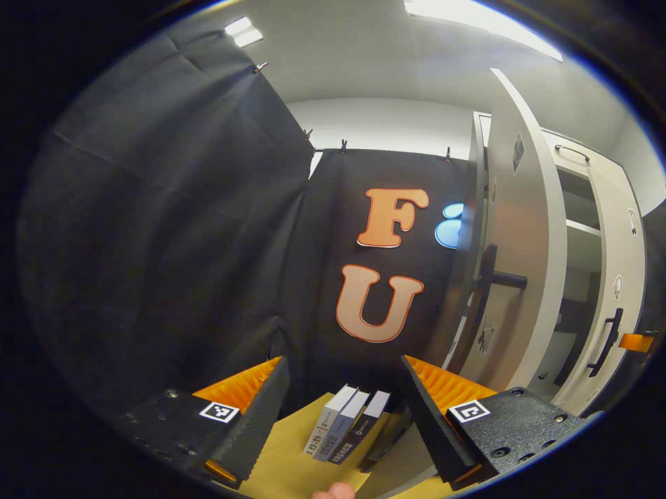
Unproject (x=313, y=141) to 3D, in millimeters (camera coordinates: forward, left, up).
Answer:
(1159, 124, 724)

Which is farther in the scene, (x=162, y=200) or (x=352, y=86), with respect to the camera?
(x=352, y=86)

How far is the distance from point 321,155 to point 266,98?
49.1 centimetres

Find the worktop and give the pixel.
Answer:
[291, 472]

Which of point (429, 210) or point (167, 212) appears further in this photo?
point (429, 210)

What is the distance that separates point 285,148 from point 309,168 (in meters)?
0.209

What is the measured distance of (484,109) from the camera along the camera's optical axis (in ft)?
3.976

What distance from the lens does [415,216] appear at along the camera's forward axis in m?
0.788

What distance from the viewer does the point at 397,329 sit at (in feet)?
2.226

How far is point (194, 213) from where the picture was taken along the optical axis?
44.6cm

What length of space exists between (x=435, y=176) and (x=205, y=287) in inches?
36.52

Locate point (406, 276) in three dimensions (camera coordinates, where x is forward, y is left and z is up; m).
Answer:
(0.727, -0.251, -0.107)

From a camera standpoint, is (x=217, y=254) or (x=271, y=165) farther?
(x=271, y=165)

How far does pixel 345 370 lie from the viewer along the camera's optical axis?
2.283 feet

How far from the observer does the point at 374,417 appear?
33.7 cm

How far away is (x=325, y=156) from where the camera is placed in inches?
40.31

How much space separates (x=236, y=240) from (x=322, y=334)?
48.3cm

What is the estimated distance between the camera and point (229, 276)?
0.561 metres
